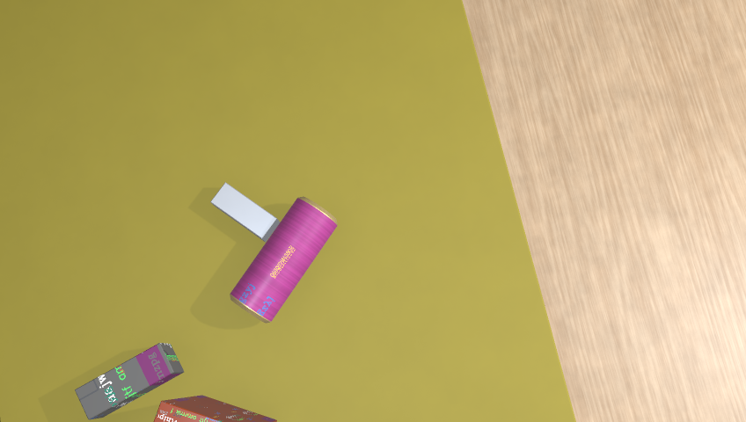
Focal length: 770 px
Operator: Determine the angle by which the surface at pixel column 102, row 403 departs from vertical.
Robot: about 90°
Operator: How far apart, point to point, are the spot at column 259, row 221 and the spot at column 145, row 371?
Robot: about 7.7 in
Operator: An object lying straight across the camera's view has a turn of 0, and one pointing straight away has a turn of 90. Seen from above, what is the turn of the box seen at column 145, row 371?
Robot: about 29°
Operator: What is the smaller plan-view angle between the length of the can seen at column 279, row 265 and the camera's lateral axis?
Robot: about 56°
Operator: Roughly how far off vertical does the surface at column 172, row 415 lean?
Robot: about 90°
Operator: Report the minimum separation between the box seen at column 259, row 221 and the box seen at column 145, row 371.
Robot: about 5.9 in
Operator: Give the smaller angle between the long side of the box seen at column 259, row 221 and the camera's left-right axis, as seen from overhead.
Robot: about 35°
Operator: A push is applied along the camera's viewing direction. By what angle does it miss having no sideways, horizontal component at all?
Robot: about 12°
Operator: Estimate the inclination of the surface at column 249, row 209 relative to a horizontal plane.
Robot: about 0°
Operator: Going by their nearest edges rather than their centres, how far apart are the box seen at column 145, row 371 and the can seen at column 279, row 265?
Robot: about 3.3 in
